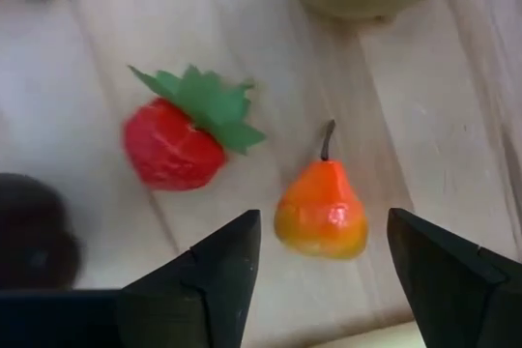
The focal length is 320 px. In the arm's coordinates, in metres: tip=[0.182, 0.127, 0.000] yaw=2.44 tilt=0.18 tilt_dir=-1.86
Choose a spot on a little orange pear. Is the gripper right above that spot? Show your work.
Little orange pear: at (322, 215)
Where the gripper would land: (332, 226)
Offset right in the image: about -0.004 m
Offset up in the image: about 0.009 m
Image right, in the arm's axes = (cos(yaw), sin(yaw)) = (cos(2.44), sin(2.44)) = (-0.764, 0.645)
Image up, in the arm's axes = (-sin(yaw), cos(yaw)) = (-0.645, -0.764)
Move = offset right * image right + offset up * image up = -0.004 * (-0.764, 0.645) + 0.009 * (-0.645, -0.764) = (-0.003, -0.009) m
Target = tip + move = (0.182, 0.127) + (-0.003, -0.009) = (0.179, 0.118) m
Distance to move = sqrt((-0.003)^2 + (-0.009)^2) = 0.009 m
Lined up (within 0.02 m)? 0.009 < 0.02, so yes
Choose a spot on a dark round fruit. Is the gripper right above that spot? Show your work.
Dark round fruit: at (27, 242)
Where the gripper would land: (332, 226)
Offset right in the image: about -0.094 m
Offset up in the image: about -0.001 m
Image right, in the arm's axes = (cos(yaw), sin(yaw)) = (cos(2.44), sin(2.44)) = (-0.764, 0.645)
Image up, in the arm's axes = (-sin(yaw), cos(yaw)) = (-0.645, -0.764)
Move = offset right * image right + offset up * image up = -0.094 * (-0.764, 0.645) + (-0.001) * (-0.645, -0.764) = (0.072, -0.060) m
Target = tip + move = (0.182, 0.127) + (0.072, -0.060) = (0.254, 0.067) m
Distance to move = sqrt(0.072^2 + (-0.060)^2) = 0.094 m
Lined up (within 0.02 m)? 0.094 >= 0.02, so no
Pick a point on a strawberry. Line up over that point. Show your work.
Strawberry: at (178, 146)
Where the gripper would land: (332, 226)
Offset right in the image: about -0.045 m
Offset up in the image: about 0.029 m
Image right, in the arm's axes = (cos(yaw), sin(yaw)) = (cos(2.44), sin(2.44)) = (-0.764, 0.645)
Image up, in the arm's axes = (-sin(yaw), cos(yaw)) = (-0.645, -0.764)
Move = offset right * image right + offset up * image up = -0.045 * (-0.764, 0.645) + 0.029 * (-0.645, -0.764) = (0.016, -0.051) m
Target = tip + move = (0.182, 0.127) + (0.016, -0.051) = (0.198, 0.076) m
Distance to move = sqrt(0.016^2 + (-0.051)^2) = 0.053 m
Lined up before moving (within 0.02 m)? 0.053 >= 0.02, so no
